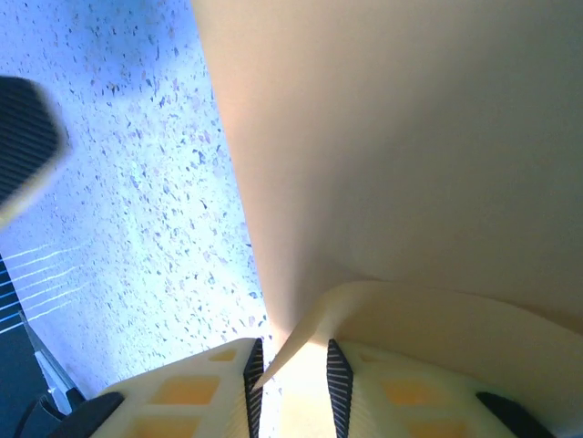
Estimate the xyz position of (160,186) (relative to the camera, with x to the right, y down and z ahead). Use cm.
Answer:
(-4.7, -1.3, 12.6)

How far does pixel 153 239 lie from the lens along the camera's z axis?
5.68 inches

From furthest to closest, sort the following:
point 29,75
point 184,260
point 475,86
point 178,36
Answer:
point 29,75 → point 184,260 → point 178,36 → point 475,86

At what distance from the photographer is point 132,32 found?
10.7cm

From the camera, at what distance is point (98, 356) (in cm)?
28.4

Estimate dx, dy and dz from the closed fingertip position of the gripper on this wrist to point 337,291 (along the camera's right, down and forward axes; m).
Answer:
(0.009, -0.018, -0.008)

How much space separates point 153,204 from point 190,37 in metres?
0.07

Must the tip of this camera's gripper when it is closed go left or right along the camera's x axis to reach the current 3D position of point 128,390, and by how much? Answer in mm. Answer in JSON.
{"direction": "left", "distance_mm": 31}

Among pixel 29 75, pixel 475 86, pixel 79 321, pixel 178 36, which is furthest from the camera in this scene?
pixel 79 321

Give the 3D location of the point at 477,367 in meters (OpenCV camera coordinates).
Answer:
(0.035, 0.027, 0.067)

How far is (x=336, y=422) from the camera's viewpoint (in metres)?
0.09

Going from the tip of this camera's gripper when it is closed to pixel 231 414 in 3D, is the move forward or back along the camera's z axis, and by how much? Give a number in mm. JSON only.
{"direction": "back", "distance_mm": 34}

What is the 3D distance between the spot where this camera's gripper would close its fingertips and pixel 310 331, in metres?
0.007

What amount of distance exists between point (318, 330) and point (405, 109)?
59mm

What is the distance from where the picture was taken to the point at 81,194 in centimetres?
18.5

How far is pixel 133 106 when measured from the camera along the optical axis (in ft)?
0.40

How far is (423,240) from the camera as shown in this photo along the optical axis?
0.218ft

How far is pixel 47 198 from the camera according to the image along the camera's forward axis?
0.23 m

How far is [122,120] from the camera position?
5.10 inches

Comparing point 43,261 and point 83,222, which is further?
point 43,261

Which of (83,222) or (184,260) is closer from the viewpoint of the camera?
(184,260)

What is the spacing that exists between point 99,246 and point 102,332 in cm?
9.0

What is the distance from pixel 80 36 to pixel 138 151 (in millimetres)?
48

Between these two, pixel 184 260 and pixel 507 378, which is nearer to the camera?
pixel 507 378

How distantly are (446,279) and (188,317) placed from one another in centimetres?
11.1

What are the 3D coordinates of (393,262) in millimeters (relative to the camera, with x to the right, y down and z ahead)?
(21, 8, 72)
